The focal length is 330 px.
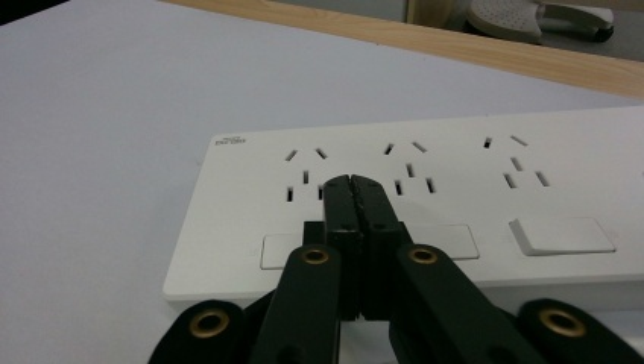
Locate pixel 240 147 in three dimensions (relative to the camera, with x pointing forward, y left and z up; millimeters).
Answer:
(157, 38, 16)

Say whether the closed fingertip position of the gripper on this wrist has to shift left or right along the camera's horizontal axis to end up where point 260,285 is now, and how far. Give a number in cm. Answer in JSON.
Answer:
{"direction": "left", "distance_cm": 2.8}

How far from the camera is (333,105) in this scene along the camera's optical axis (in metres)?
0.217

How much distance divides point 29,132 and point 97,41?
0.146m

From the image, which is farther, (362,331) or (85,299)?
(85,299)

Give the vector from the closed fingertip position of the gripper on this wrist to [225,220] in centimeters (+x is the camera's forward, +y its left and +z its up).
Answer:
(1.6, 4.6, -0.9)

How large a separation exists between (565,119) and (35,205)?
0.889 feet

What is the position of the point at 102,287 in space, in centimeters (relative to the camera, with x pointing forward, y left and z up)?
(13.9, 9.3, -4.5)

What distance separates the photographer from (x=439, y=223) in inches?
4.67

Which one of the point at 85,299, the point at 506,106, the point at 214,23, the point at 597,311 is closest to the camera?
the point at 597,311

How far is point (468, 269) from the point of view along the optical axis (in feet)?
0.349

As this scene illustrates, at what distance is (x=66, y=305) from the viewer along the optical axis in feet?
0.441

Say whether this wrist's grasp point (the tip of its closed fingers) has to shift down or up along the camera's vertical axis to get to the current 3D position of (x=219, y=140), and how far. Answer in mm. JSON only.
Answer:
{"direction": "up", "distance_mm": 27}

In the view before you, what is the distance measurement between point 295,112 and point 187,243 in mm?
119

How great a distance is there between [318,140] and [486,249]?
0.276 feet

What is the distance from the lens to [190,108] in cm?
22.8

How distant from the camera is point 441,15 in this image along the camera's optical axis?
156.7 centimetres

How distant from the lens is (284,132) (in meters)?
0.161

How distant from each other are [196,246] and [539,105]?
0.208 meters

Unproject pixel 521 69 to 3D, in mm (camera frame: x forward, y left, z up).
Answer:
(268, -164, 92)

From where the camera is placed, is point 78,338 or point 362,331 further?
point 78,338

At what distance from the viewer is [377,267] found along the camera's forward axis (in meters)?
0.077

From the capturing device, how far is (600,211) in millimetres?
117

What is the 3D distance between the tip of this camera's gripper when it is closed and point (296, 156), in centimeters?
4.5

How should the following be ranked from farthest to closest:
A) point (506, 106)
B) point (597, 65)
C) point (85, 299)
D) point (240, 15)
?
point (240, 15) > point (597, 65) > point (506, 106) > point (85, 299)

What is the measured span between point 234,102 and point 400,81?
0.116 m

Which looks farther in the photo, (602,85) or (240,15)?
(240,15)
